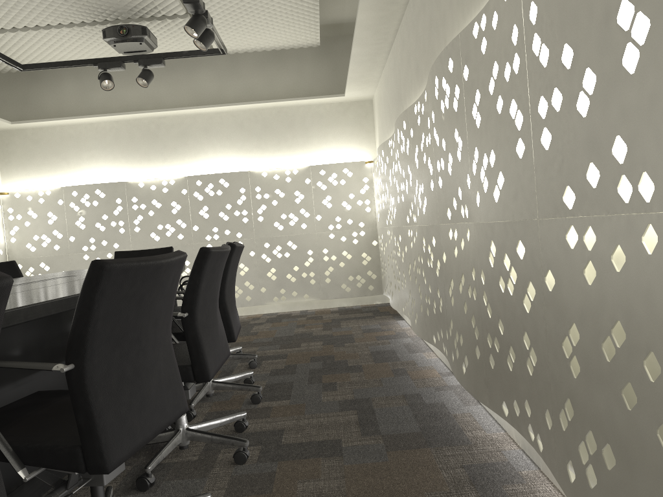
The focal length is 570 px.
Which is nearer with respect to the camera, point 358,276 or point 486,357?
point 486,357

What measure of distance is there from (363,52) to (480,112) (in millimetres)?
2520

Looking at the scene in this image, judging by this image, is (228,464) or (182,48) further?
(182,48)

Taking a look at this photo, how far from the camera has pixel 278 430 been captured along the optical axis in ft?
7.48

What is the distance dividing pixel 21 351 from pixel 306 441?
1.02 metres

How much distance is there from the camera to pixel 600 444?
114 cm

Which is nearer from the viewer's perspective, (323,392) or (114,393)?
(114,393)

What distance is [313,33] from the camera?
500cm

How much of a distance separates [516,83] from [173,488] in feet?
5.17

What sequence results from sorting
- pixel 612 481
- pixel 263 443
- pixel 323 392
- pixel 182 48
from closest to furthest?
1. pixel 612 481
2. pixel 263 443
3. pixel 323 392
4. pixel 182 48

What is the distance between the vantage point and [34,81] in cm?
561

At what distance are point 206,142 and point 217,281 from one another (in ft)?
12.7

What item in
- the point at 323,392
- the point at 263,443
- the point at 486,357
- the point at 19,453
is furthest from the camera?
the point at 323,392

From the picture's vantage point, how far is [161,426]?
4.67 ft

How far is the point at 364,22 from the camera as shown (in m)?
3.52

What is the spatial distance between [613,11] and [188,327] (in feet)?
4.82

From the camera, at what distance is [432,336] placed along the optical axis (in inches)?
121

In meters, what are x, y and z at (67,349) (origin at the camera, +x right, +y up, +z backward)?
(-0.55, -0.21, -1.19)

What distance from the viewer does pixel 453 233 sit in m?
2.39

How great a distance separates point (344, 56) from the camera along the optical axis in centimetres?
564

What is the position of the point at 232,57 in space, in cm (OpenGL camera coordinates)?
(-97, 187, -563)

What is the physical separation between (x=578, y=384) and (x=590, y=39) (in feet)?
2.31

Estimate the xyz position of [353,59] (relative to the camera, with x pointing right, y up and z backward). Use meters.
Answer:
(0.16, 1.40, -4.25)
